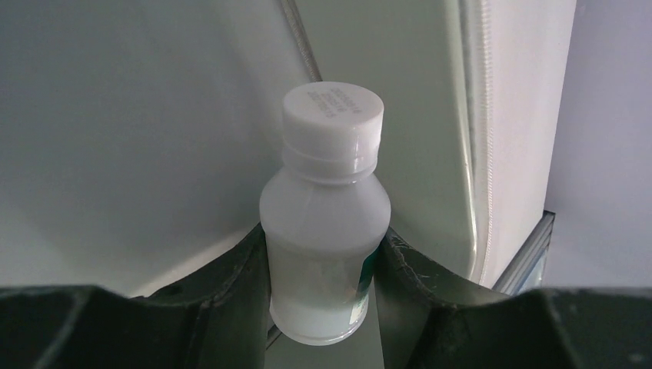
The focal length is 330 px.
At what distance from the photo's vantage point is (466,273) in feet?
0.541

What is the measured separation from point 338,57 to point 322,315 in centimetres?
10.2

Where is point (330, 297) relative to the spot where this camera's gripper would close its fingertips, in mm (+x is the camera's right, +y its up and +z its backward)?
(3, -21, 33)

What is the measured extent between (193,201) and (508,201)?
403 millimetres

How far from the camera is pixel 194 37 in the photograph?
0.380 feet

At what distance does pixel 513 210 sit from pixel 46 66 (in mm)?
491

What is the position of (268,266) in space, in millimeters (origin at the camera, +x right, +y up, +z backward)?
(-22, -28, -119)

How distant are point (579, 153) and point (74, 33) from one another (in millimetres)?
663

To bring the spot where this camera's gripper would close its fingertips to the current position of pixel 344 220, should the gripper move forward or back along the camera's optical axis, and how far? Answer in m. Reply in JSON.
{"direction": "back", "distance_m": 0.051}

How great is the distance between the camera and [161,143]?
118 millimetres

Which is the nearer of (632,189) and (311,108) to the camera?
(311,108)

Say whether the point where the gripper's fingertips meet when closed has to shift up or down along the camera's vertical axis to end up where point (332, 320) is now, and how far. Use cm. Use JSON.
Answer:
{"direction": "down", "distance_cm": 3.3}

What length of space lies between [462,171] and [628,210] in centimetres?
59.8

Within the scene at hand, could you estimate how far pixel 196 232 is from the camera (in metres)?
0.138

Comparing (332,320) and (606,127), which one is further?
(606,127)

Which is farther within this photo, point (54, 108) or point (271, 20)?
point (271, 20)

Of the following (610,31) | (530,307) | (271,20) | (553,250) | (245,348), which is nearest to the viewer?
(530,307)

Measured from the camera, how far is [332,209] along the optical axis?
9.7 cm

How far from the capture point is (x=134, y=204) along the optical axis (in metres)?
0.118

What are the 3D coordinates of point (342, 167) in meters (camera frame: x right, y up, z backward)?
(0.004, 0.005, -0.091)

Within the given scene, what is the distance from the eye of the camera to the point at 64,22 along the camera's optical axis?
0.301ft

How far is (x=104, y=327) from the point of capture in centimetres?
3.8

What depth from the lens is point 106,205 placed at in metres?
0.112

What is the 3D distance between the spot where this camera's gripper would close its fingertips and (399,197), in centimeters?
4.4

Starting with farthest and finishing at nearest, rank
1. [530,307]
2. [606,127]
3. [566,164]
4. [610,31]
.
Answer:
[566,164] → [606,127] → [610,31] → [530,307]

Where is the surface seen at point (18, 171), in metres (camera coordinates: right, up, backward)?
(-0.089, 0.004, -0.094)

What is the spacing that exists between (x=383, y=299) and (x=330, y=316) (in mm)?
24
